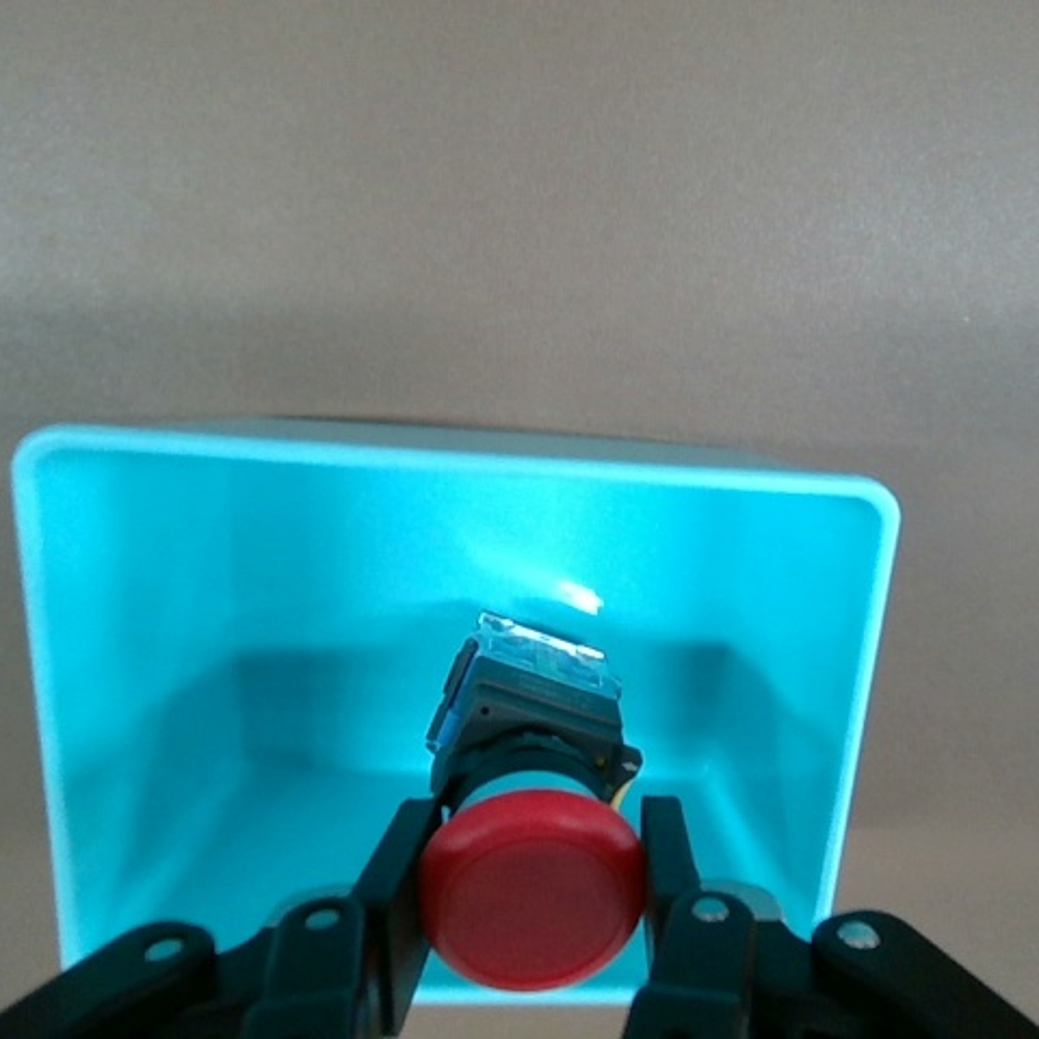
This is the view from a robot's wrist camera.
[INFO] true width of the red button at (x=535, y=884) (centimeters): 3.5
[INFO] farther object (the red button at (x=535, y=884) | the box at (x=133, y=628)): box
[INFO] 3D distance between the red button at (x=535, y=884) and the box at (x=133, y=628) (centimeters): 9.1
